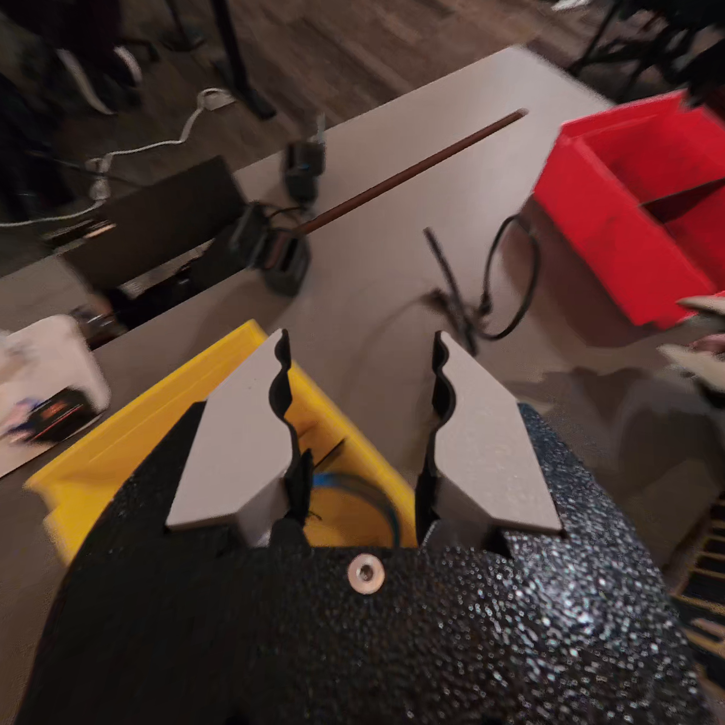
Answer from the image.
Estimate the camera's range to the spot at pixel (98,431).
Options: 25cm | 55cm | 264cm | 120cm
Answer:
25cm
Can you tell how far the spot at pixel (709,338) is from the camera?
Options: 62cm | 31cm | 121cm
Answer:
31cm
Which is at less depth: the spot at pixel (68,176) or the spot at pixel (239,447)?
Options: the spot at pixel (68,176) | the spot at pixel (239,447)
Answer:
the spot at pixel (239,447)
Along the optical axis, what's the offset from the spot at pixel (128,487) to the spot at pixel (126,10)?
Options: 397cm | 183cm | 585cm | 269cm
Answer:
183cm
Check: the spot at pixel (544,236) nearer than 100cm to camera?
Options: Yes | No
Answer:
Yes
